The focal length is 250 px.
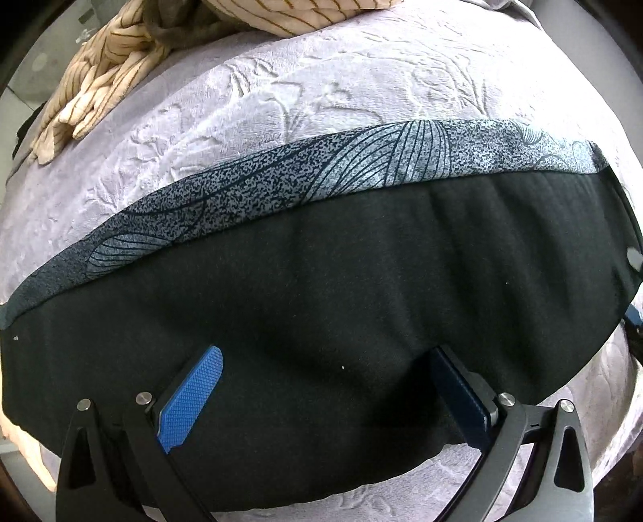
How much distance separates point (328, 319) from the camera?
4.92 inches

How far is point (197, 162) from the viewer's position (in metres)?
0.137

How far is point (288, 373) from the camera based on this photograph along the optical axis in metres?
0.125

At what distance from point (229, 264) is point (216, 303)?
0.024m

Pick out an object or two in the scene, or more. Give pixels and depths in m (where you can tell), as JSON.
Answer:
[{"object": "cream striped blanket", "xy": [101, 80]}, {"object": "lilac embossed bedspread", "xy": [281, 100]}, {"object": "pants", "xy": [322, 289], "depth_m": 0.128}, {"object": "grey patterned band", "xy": [362, 169]}]

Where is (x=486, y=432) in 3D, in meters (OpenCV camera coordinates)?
(0.060, 0.058, 0.063)

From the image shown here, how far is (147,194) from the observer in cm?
13.8

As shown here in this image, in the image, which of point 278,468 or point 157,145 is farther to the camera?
point 157,145

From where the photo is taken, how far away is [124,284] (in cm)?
14.7

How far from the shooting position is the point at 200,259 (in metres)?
0.139

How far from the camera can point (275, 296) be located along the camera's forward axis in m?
0.132

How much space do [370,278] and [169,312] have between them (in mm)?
126

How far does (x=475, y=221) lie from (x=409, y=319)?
0.225 ft

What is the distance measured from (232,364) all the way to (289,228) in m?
0.084

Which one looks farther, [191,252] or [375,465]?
[191,252]

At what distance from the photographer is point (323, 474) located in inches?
4.21

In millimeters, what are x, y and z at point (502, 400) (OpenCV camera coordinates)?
(73, 51, 71)
